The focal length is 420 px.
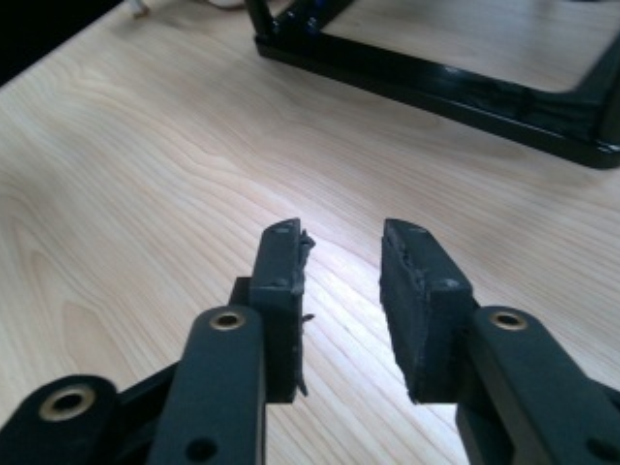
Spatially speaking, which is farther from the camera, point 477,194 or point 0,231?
point 0,231

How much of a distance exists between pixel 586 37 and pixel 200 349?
0.295 m

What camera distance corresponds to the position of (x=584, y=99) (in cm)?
21.0

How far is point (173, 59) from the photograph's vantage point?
1.222 ft

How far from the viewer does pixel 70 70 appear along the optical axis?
16.40 inches

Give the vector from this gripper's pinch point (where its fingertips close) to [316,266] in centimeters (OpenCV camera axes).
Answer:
(-0.5, 1.1, 10.1)

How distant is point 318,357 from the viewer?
18.8 cm

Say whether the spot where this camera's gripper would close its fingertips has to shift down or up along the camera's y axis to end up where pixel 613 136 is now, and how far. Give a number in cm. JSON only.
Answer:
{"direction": "up", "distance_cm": 5.0}

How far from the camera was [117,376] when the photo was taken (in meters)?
0.210

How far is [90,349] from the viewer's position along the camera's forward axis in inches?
8.80

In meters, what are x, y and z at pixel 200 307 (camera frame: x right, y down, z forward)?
(-0.057, 0.039, 0.220)

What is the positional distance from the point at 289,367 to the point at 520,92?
21.4 centimetres

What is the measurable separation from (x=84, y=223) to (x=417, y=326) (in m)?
0.268

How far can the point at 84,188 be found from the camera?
0.303 metres

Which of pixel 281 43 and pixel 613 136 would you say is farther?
pixel 281 43

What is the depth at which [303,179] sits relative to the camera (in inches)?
9.83

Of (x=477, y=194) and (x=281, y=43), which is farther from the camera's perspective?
(x=281, y=43)

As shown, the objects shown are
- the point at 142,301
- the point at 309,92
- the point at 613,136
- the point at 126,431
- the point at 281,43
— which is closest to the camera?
the point at 126,431

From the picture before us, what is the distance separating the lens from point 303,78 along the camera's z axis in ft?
1.000

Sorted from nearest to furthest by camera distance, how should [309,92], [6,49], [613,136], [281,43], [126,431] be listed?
[126,431] < [613,136] < [309,92] < [281,43] < [6,49]

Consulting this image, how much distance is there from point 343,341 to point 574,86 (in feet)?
0.627

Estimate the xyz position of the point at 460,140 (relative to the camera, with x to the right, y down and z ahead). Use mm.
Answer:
(84, -51, 234)

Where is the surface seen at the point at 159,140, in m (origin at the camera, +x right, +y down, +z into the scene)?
(-0.111, -0.068, 0.311)

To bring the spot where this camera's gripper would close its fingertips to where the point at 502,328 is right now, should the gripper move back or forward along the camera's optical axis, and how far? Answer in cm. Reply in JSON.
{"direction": "back", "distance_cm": 4.4}

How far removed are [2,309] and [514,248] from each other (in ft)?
0.964

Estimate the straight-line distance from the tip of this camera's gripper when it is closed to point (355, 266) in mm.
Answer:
97

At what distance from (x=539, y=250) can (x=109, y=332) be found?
21.9 centimetres
